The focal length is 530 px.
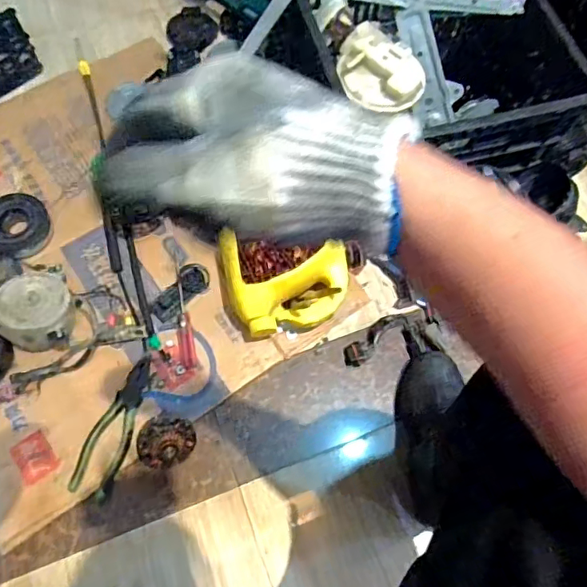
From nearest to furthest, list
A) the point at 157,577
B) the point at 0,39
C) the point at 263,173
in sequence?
the point at 263,173, the point at 157,577, the point at 0,39

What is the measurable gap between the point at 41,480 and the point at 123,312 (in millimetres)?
261

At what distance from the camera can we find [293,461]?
0.77 m

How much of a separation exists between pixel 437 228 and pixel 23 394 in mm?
743

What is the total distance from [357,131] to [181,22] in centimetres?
107.3

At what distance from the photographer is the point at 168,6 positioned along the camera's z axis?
3.531 ft

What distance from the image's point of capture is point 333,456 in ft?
2.54

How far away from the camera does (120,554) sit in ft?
2.29

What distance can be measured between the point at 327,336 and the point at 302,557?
0.32 meters

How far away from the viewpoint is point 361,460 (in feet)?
2.54

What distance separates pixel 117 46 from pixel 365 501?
3.320 ft

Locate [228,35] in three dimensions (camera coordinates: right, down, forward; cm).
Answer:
(-13.3, -52.5, 107.6)

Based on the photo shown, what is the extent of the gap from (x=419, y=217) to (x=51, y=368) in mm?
714

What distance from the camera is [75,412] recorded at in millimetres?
747

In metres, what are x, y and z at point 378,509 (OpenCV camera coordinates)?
(0.121, 0.306, 0.749)

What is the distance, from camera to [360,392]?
807 millimetres

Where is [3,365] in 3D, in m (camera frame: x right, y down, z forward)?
(-0.427, 0.105, 0.779)

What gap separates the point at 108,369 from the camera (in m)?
0.79

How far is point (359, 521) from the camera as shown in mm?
740

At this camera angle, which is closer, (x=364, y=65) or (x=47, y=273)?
(x=364, y=65)

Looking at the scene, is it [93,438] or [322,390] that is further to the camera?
[322,390]

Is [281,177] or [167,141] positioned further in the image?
[167,141]

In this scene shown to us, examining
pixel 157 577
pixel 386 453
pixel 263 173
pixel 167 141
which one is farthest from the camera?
pixel 386 453
